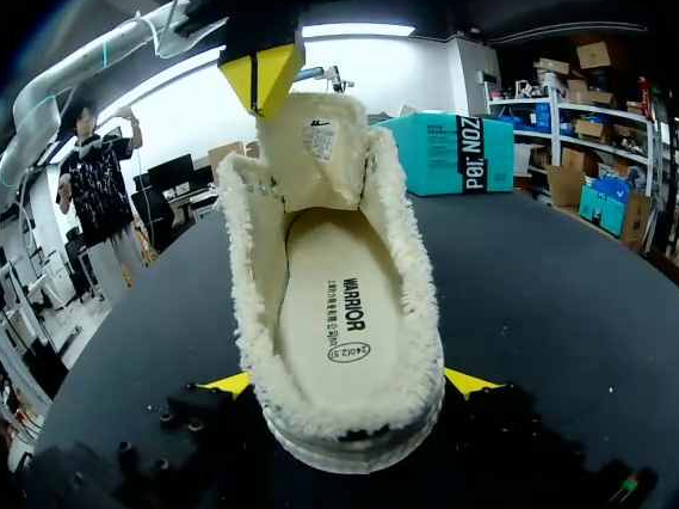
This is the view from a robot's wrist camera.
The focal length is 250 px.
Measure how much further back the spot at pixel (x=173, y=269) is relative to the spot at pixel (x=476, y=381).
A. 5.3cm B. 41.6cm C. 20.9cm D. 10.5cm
C. 20.9cm
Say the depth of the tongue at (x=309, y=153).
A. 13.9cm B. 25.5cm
A. 13.9cm
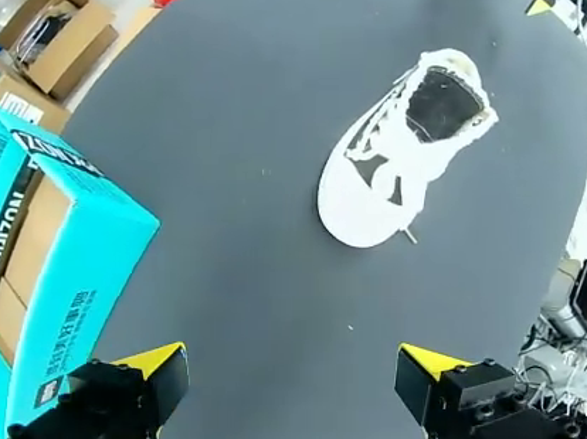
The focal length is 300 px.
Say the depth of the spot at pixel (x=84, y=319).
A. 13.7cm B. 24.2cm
B. 24.2cm
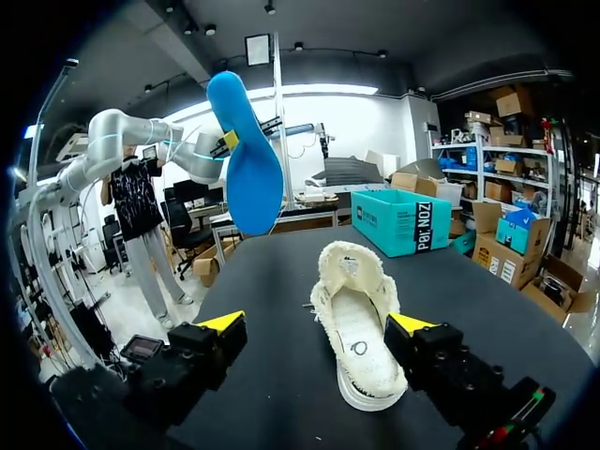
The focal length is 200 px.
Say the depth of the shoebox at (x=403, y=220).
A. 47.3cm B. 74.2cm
A. 47.3cm
